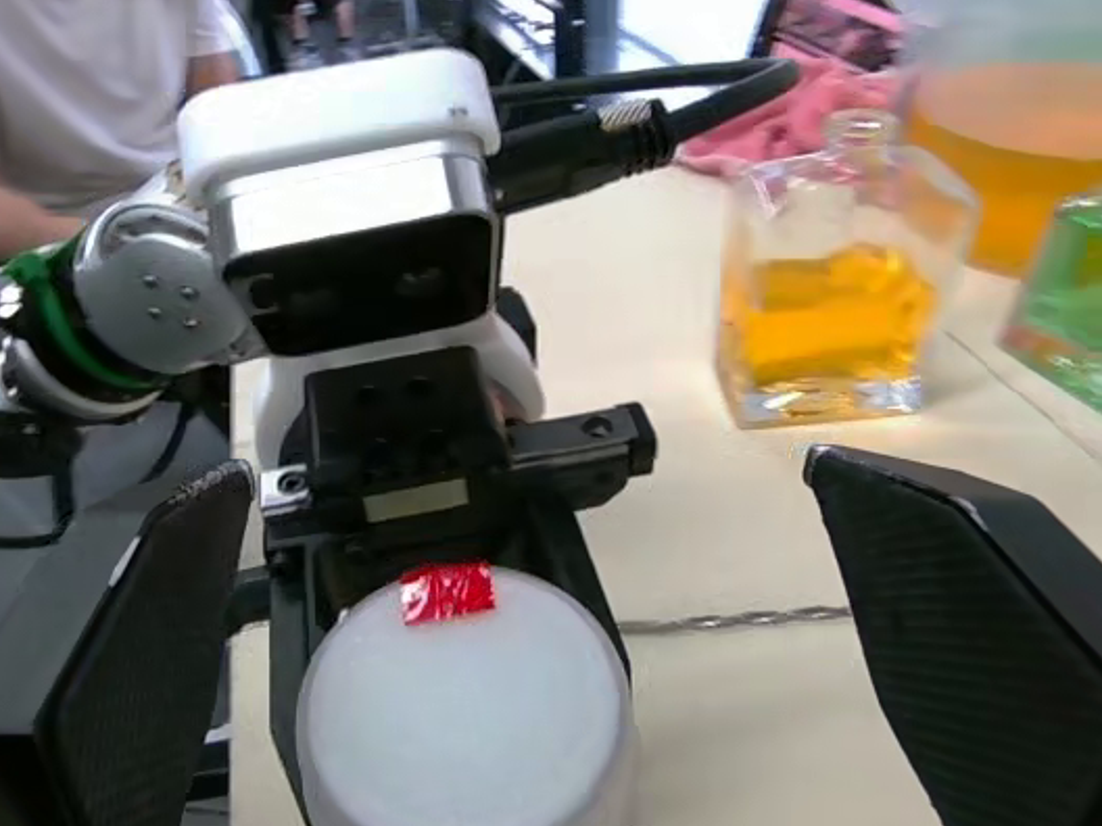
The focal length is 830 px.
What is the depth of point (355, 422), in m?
0.14
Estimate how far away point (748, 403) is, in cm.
39.3
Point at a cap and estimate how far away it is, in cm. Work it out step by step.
Location: (466, 726)
Edge pixels: (297, 746), (633, 746)
Size in pixels = 633 - 297 = 336 px
True size ≈ 3.9 cm
Depth = focal length * true size / size in pixels = 830 * 3.9 / 336 = 9.6 cm
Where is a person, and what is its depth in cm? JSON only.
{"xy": [36, 49], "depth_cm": 89.7}
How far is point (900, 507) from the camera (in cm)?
8.4
